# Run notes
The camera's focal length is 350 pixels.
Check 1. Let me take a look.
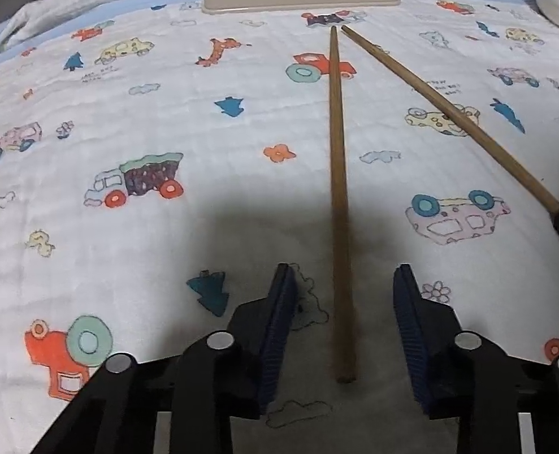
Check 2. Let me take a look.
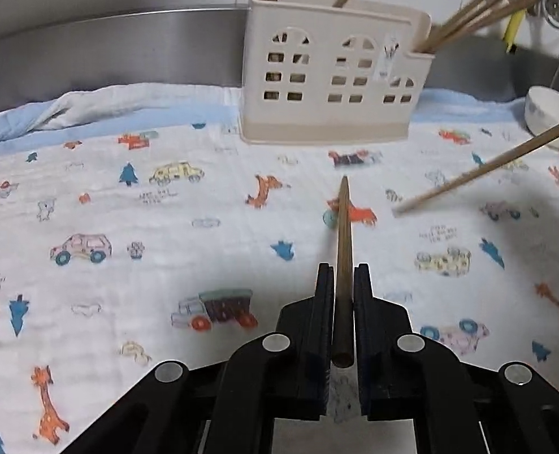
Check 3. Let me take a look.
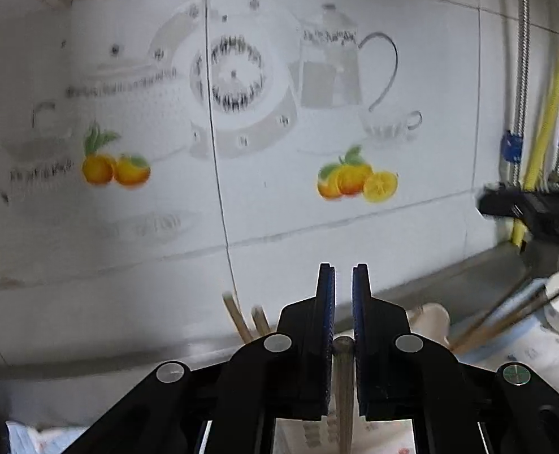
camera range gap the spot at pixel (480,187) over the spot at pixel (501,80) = 2 in
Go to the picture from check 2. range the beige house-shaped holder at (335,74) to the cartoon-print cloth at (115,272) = 10 in
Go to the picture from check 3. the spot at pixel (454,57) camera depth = 13 in
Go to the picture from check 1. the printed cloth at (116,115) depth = 7 in
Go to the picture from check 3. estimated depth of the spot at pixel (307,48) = 11 in
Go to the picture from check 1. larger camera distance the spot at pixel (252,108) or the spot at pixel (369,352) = the spot at pixel (252,108)
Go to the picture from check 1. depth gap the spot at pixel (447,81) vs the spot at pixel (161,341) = 3 in
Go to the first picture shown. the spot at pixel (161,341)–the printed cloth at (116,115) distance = 5 in
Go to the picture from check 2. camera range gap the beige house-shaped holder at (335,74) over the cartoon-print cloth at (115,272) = 3 in
